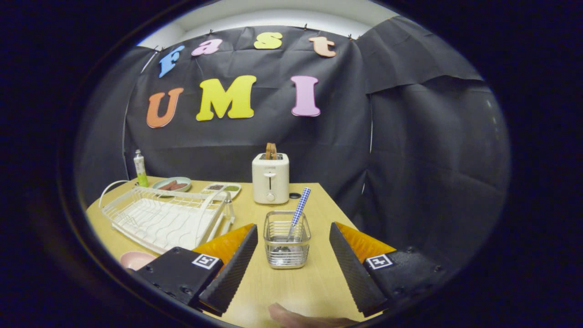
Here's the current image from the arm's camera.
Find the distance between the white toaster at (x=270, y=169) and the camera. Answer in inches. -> ~18 inches
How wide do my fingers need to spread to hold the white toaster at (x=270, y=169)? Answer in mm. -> ~118 millimeters
